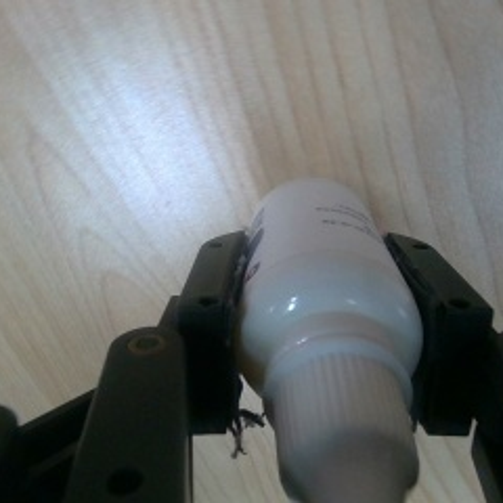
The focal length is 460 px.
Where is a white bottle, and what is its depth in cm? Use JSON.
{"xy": [327, 342], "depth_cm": 6.8}
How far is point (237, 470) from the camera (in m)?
0.173
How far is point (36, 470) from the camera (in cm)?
6.2
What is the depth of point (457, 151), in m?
0.125
